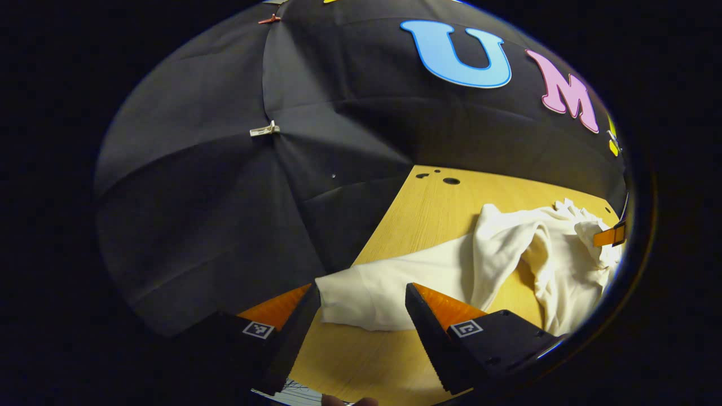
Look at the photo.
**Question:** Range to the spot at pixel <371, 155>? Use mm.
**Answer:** 590 millimeters

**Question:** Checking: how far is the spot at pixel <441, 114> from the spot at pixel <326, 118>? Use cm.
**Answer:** 36.4 centimeters

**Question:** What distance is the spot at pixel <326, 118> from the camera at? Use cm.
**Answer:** 51.2 centimeters

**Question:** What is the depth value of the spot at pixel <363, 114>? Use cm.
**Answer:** 51.3 centimeters

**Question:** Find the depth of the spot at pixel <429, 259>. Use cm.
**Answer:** 24.8 centimeters

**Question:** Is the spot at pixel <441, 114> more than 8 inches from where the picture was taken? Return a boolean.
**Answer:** True

